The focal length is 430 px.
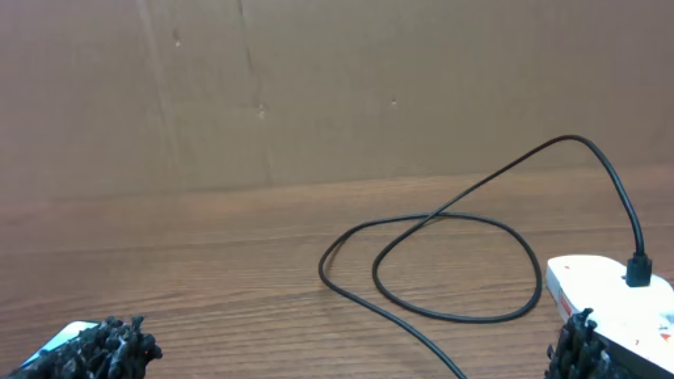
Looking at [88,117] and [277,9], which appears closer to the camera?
[277,9]

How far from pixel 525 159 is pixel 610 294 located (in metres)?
0.33

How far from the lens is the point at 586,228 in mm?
438

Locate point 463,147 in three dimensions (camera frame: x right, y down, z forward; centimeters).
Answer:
(17.7, -5.9, 58.8)

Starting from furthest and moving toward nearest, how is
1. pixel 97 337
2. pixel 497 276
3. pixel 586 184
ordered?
pixel 586 184 → pixel 497 276 → pixel 97 337

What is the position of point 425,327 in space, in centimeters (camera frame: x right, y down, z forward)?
(7.3, 11.2, 34.5)

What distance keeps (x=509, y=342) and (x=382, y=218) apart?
0.23 metres

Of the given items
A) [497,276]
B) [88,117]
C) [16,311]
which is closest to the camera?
[497,276]

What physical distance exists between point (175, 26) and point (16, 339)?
403mm

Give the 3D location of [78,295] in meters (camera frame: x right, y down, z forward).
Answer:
(-0.274, 0.113, 0.457)

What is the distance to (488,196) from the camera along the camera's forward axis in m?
0.53

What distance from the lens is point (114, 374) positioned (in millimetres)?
84

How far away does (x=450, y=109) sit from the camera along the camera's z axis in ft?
1.87

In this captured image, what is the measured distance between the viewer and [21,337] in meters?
0.41

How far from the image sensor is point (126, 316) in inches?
16.27

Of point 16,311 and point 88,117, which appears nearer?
point 16,311

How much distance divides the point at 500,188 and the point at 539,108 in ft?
0.40

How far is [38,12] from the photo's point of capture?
1.921 ft

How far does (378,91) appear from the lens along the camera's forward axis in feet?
1.87

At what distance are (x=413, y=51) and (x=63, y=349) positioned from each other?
0.53 metres

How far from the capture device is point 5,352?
39.5cm

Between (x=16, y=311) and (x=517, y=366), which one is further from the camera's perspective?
(x=16, y=311)

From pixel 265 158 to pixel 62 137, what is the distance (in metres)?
0.32
